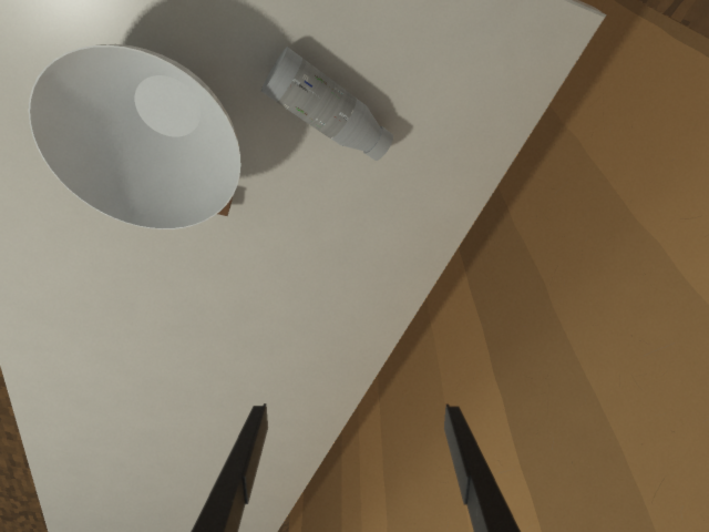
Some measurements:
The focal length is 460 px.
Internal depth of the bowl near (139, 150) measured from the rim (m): 0.083
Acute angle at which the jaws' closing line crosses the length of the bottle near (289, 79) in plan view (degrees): 38
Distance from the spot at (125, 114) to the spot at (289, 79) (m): 0.167
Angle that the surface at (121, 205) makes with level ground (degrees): 69
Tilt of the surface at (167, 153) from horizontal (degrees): 51
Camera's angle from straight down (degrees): 42
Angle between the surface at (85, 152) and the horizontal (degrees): 61
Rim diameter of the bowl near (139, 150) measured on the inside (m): 0.159
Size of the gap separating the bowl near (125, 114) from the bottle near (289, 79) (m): 0.037
